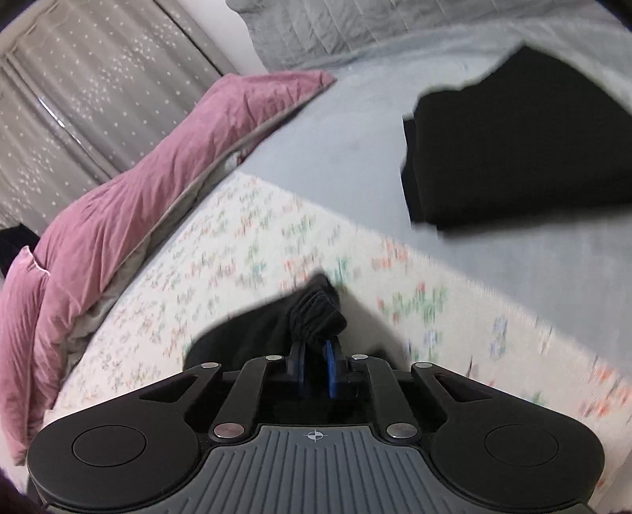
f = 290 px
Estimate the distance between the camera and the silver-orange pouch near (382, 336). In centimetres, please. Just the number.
No silver-orange pouch visible.
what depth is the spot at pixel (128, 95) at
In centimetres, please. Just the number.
170.0
